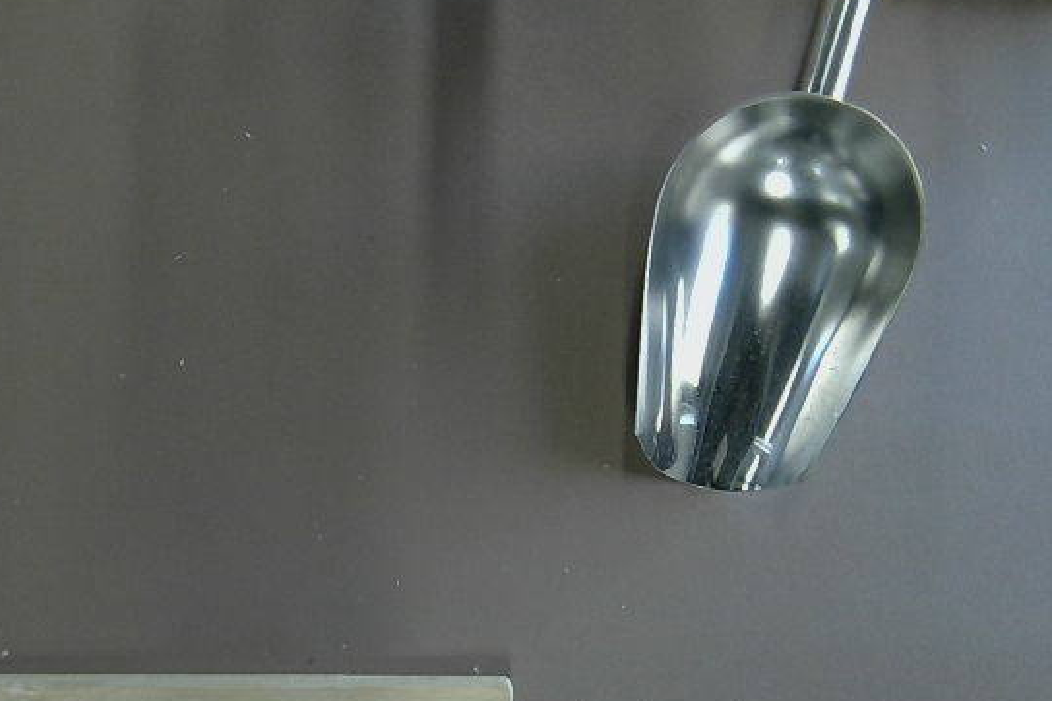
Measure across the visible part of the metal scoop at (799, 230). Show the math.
True size ≈ 9.6 cm
Edges: (655, 208), (919, 249)
Size in the image = √((919 − 655)² + (249 − 208)²) = 267 px
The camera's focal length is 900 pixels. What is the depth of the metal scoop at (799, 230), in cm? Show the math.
Depth = focal length × true size ÷ size in the image = 900 × 9.6 ÷ 267 = 32.4 cm
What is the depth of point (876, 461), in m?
0.360
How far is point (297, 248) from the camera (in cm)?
36.1
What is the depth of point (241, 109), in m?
0.363
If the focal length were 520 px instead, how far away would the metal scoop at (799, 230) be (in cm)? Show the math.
Depth = focal length × true size ÷ size in the image = 520 × 9.6 ÷ 267 = 18.7 cm
